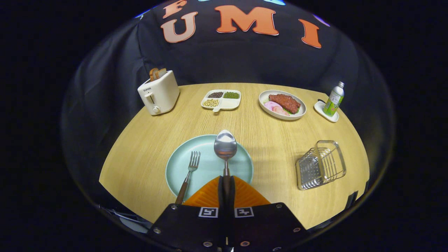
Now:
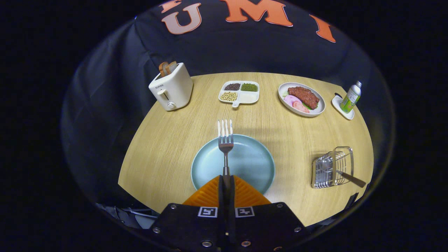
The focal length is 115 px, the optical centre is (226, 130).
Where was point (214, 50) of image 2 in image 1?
[202, 61]
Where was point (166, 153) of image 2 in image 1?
[145, 153]
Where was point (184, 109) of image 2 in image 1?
[168, 114]
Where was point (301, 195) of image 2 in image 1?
[288, 199]
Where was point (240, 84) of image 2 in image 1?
[223, 93]
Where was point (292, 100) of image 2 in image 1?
[272, 105]
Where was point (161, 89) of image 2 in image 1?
[149, 92]
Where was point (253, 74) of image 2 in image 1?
[237, 84]
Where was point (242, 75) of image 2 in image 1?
[225, 85]
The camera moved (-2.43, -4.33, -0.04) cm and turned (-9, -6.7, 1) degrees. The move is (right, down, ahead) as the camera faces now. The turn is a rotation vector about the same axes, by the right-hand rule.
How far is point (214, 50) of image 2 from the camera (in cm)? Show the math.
In image 1: (202, 61)
Lens distortion: too large to triangulate
Depth ≈ 53.4 cm
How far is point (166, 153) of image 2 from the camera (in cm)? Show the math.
In image 1: (145, 153)
Lens distortion: too large to triangulate
Depth ≈ 32.3 cm
